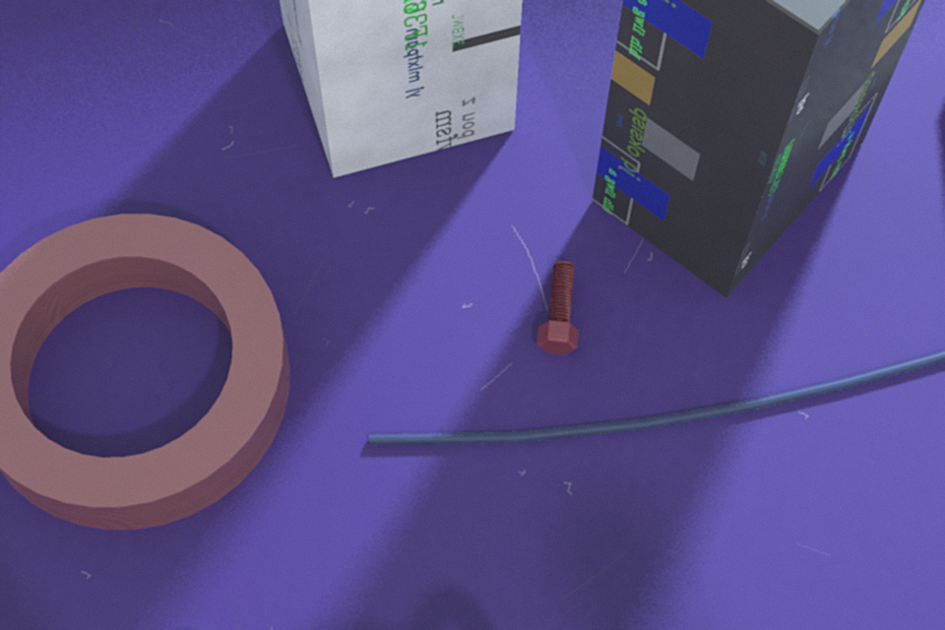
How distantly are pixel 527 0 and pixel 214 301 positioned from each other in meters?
0.184

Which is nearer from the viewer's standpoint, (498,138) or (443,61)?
(443,61)

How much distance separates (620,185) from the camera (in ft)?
1.830

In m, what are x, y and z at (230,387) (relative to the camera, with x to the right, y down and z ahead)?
(-0.082, 0.025, 0.522)

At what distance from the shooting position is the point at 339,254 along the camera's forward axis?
572 mm

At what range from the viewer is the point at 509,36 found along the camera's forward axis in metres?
0.540

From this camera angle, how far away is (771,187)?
501 millimetres

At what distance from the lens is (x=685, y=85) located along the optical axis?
1.581ft

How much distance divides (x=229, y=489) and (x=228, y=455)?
0.077ft

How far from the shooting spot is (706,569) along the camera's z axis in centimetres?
52.0

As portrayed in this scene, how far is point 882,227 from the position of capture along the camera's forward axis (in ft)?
1.898

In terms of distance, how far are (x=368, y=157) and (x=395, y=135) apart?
15 mm

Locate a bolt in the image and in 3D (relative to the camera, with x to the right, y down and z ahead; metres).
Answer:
[558,322], at (0.031, 0.003, 0.546)

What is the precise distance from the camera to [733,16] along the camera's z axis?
1.442ft

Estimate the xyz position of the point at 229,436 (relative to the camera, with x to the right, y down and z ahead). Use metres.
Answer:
(-0.081, 0.041, 0.514)

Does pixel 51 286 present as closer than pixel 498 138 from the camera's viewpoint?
Yes

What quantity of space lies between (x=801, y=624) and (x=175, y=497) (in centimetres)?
21.2
